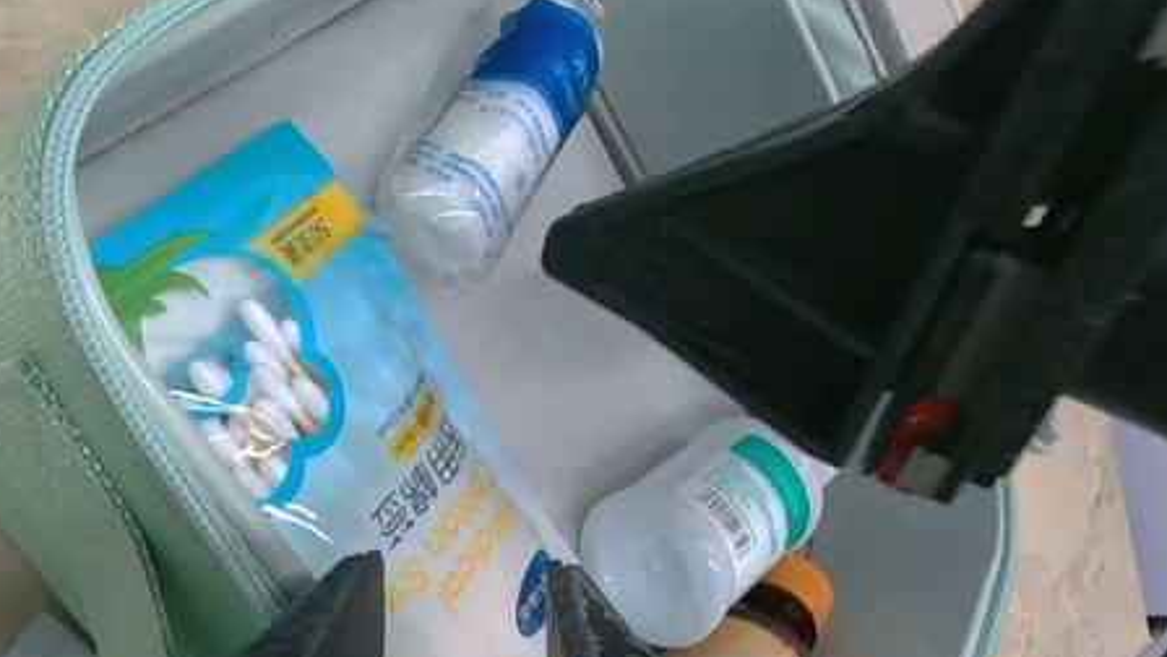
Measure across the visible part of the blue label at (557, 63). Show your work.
True span ≈ 2.8 cm
Opposite edges: (503, 28), (592, 86)
Span in the image = √((592 - 503)² + (86 - 28)²) = 106 px
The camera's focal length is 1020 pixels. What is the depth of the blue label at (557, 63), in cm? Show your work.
Depth = focal length × true span / span in the image = 1020 × 2.8 / 106 = 26.9 cm
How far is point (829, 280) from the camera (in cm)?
19.1
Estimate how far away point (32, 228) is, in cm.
12.5
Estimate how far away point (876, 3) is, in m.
0.28
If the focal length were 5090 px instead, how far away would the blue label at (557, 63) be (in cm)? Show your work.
Depth = focal length × true span / span in the image = 5090 × 2.8 / 106 = 134.5 cm
